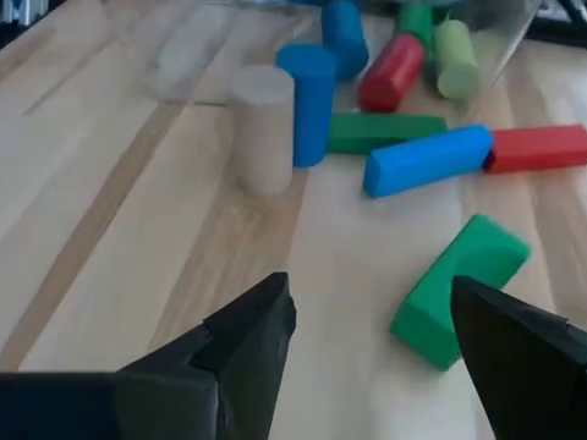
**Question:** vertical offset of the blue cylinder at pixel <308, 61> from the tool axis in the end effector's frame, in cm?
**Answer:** 6.1 cm up.

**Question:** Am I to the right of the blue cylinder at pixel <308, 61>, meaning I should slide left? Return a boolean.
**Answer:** True

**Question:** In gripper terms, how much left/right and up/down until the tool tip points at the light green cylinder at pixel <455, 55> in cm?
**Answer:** 6.7 cm right / 6.7 cm up.

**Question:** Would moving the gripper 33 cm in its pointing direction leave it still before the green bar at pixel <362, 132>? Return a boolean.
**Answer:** False

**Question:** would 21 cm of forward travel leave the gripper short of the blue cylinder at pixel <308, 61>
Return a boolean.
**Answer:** False

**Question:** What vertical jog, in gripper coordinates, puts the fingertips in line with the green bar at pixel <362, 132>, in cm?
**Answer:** 2.3 cm up.

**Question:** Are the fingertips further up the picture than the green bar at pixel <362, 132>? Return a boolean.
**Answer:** False.

